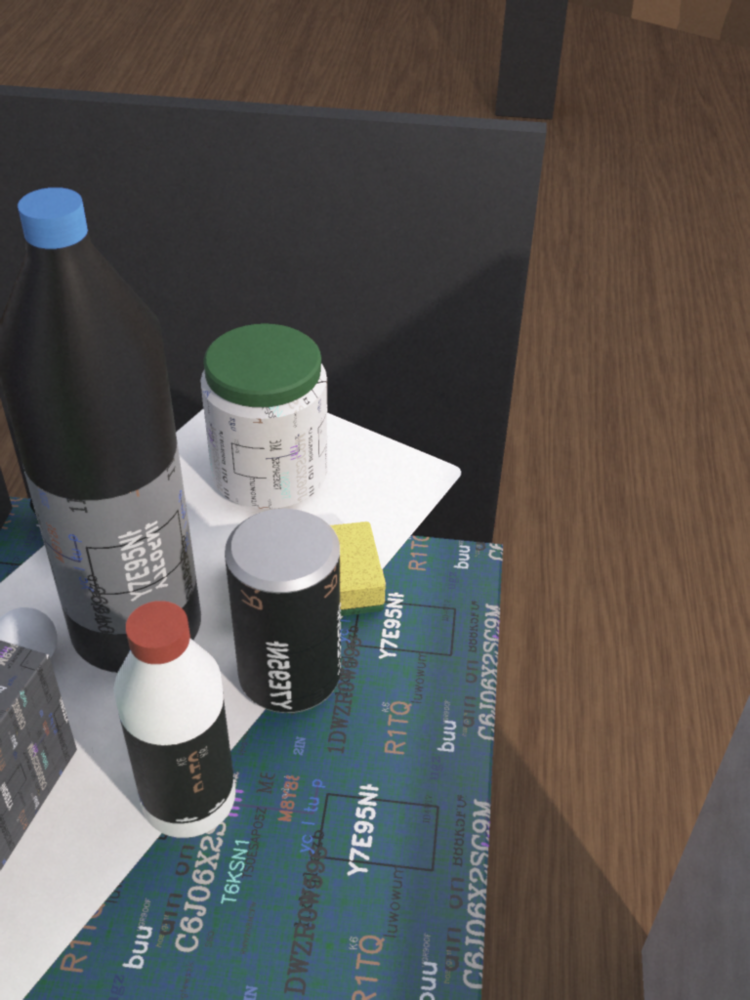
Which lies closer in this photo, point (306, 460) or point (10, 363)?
point (10, 363)

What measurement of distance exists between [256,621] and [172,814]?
116 mm

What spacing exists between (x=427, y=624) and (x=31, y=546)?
11.44 inches

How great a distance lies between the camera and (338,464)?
86.3 centimetres

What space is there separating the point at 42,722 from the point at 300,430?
27.0cm

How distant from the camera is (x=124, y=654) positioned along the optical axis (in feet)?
2.299

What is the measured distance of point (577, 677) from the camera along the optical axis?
1.513 m

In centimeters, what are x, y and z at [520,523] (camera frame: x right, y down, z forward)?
(22.8, 3.7, 172.5)

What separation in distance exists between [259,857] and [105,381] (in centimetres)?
27.9

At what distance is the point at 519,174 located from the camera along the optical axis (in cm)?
97.5

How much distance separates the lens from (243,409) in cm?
75.8

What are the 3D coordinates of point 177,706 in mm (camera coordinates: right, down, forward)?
(-99, 104, 554)

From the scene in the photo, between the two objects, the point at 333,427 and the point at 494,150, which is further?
the point at 494,150

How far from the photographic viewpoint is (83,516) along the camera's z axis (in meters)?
0.615

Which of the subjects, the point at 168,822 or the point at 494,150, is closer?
the point at 168,822

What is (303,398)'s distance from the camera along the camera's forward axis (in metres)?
0.767

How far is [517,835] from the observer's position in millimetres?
1340
